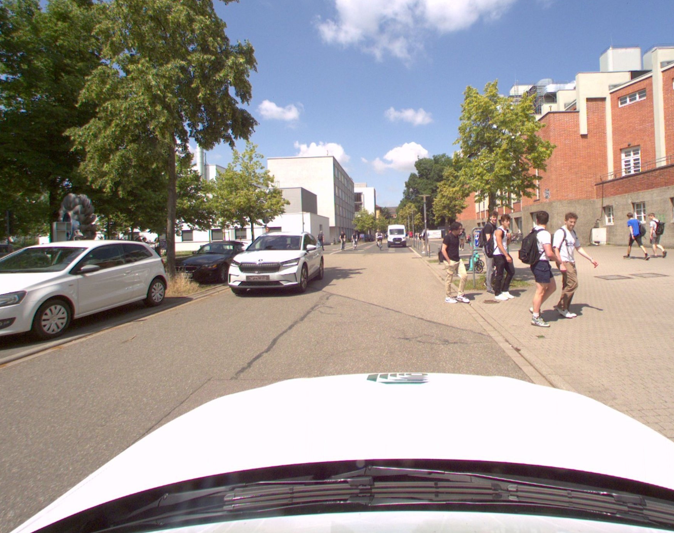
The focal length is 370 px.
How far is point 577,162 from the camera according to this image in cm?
2223

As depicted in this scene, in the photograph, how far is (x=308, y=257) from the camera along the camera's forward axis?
1067 cm

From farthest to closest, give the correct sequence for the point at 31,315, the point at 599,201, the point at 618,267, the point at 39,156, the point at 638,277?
the point at 599,201 → the point at 39,156 → the point at 618,267 → the point at 638,277 → the point at 31,315

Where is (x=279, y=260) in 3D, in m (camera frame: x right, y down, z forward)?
(-1.38, -0.17, 9.70)

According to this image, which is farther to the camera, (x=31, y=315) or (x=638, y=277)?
(x=638, y=277)

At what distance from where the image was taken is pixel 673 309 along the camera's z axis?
5620 mm

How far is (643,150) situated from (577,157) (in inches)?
145

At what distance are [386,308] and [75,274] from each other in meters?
5.42

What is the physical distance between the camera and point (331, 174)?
68.2 meters

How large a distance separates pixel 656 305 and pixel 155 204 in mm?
19148

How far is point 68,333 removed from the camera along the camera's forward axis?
680 centimetres

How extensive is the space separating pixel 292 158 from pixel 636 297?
66960 mm

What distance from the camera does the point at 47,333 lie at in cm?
635

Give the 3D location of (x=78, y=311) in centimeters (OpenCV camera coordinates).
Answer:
(-410, 68, 685)

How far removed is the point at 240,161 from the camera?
3115 centimetres

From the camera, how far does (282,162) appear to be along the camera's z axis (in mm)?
69370

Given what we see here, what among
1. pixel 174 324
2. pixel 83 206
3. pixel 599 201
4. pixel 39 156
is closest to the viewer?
pixel 174 324

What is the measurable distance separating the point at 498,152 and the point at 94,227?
14.4 meters

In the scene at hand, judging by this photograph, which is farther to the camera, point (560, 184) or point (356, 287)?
point (560, 184)

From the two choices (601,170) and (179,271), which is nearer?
(179,271)

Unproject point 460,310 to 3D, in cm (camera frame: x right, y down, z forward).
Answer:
(239, 84, 701)

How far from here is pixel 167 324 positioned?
7263 mm

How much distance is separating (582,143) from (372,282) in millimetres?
20163
